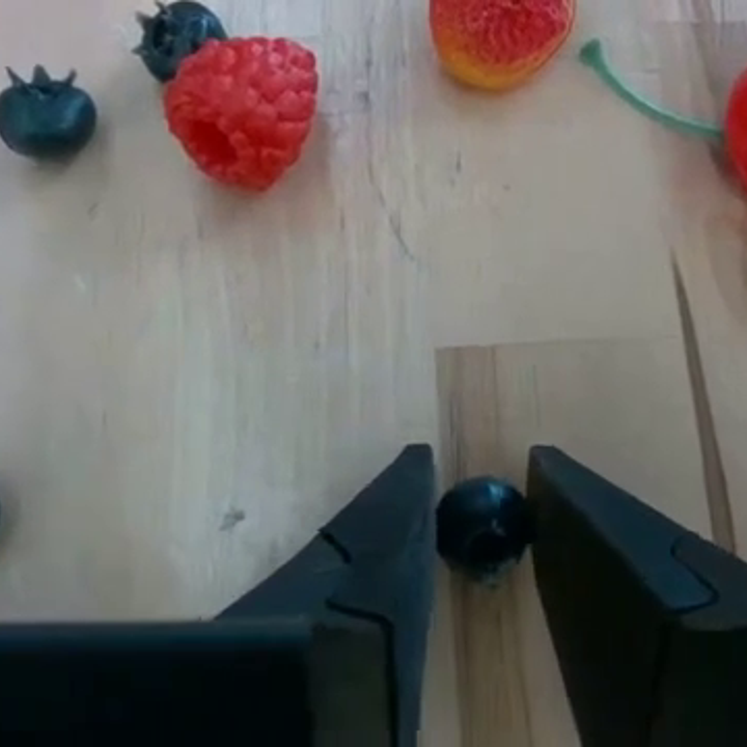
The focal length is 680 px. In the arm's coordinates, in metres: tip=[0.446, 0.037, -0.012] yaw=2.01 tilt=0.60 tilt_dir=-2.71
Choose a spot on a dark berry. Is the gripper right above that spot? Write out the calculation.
Dark berry: at (482, 526)
Spot straight below the gripper: (495, 486)
Error right in the image ≈ -0.003 m
Error up in the image ≈ -0.006 m
Image right, in the arm's axes = (cos(yaw), sin(yaw)) = (cos(2.01), sin(2.01)) = (-0.425, 0.905)
Image up, in the arm's axes = (-sin(yaw), cos(yaw)) = (-0.905, -0.425)
Move = error right * image right + error up * image up = -0.003 * (-0.425, 0.905) + (-0.006) * (-0.905, -0.425) = (0.007, 0.000) m
New position = tip + move = (0.446, 0.037) + (0.007, 0.000) = (0.453, 0.037) m
Length of the move = sqrt(0.007^2 + 0.000^2) = 0.007 m
Lined up (within 0.02 m)? 0.007 < 0.02, so yes
